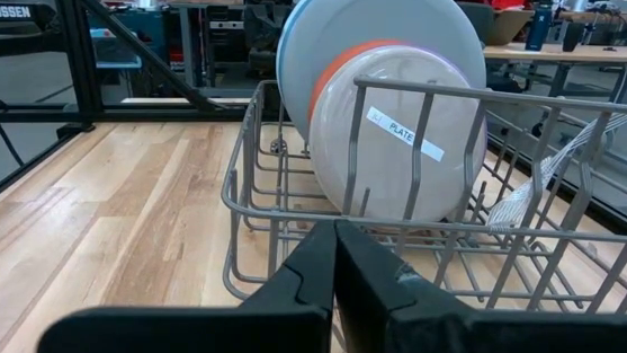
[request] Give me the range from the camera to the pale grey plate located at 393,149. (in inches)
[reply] 11.0 in.
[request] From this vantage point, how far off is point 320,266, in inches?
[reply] 2.9 in.
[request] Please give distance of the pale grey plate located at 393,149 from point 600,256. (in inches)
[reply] 11.2 in.
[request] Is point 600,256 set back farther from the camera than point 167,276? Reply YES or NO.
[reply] YES.
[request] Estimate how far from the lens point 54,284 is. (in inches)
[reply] 12.2 in.
